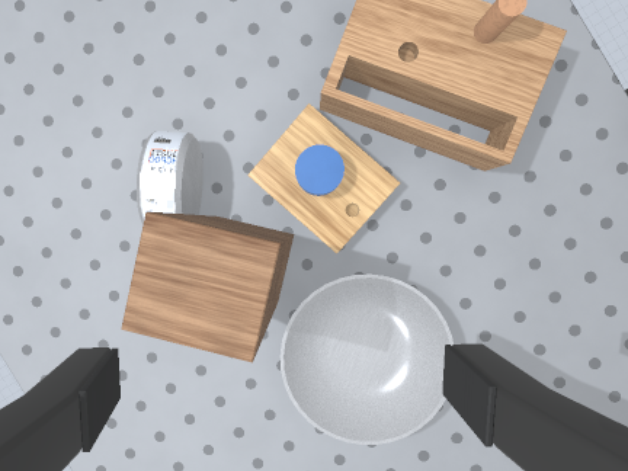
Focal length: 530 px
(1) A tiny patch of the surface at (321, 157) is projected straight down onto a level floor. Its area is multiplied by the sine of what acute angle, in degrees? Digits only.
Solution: 90
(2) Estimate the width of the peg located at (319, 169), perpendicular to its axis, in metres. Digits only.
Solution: 0.039
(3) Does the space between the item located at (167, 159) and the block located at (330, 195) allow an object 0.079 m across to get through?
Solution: no
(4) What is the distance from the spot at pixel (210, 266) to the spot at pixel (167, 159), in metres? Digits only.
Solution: 0.158
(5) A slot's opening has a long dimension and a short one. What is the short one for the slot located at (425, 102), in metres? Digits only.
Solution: 0.027
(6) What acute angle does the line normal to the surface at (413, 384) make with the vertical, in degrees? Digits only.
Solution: 42
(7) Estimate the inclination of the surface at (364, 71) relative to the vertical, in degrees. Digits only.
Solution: 0
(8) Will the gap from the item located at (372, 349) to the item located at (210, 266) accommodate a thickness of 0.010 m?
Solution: yes
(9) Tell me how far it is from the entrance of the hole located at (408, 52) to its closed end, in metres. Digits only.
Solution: 0.016
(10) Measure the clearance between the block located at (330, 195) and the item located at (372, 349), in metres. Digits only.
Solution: 0.024
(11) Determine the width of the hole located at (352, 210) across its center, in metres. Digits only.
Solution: 0.012
